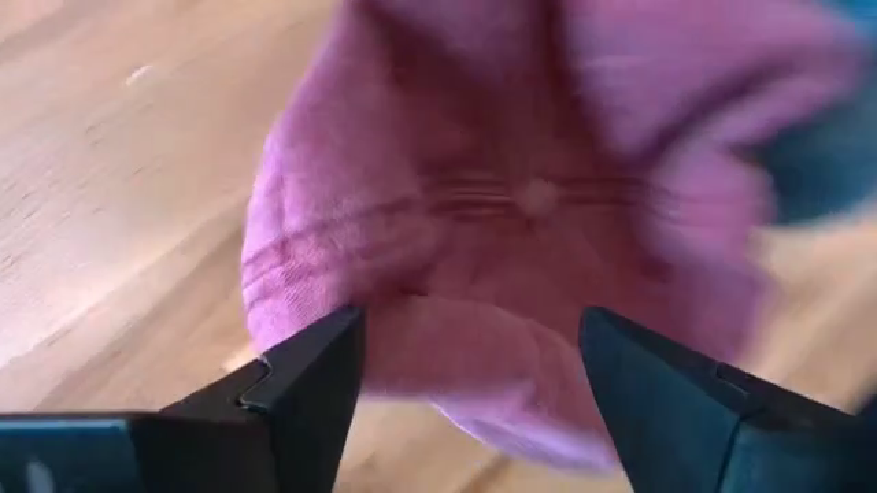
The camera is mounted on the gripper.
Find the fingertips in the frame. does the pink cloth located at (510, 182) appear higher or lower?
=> Higher
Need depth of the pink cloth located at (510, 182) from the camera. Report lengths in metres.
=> Around 0.173 m
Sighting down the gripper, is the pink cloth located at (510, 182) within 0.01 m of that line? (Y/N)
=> N
